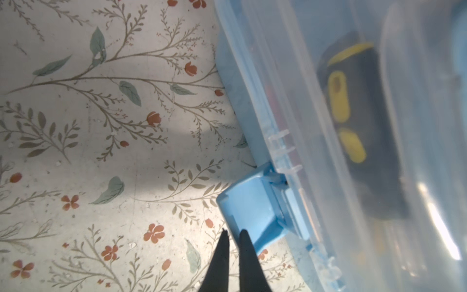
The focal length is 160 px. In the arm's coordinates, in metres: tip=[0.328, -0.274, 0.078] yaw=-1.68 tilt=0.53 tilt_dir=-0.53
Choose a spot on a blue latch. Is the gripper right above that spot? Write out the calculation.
Blue latch: pixel (252, 210)
Where the gripper would land: (216, 204)
Gap right in the picture ≈ 0.017 m
Gap up in the picture ≈ 0.010 m, ignoring height (the point only appears below the landing spot because of the viewpoint)
Picture right, in the arm's axes = (cos(yaw), sin(yaw)) = (cos(-1.68), sin(-1.68)) = (-0.109, -0.994)
Picture up, in the arm's axes = (-sin(yaw), cos(yaw)) = (0.994, -0.109)
Move = gap right * picture right + gap up * picture up = 0.017 * (-0.109, -0.994) + 0.010 * (0.994, -0.109) = (0.008, -0.018) m
Goal = tip + move = (0.328, -0.274) + (0.008, -0.018) = (0.336, -0.292) m
Distance to move = sqrt(0.008^2 + (-0.018)^2) = 0.01970 m
Lined up (within 0.02 m)? 0.01970 < 0.02, so yes
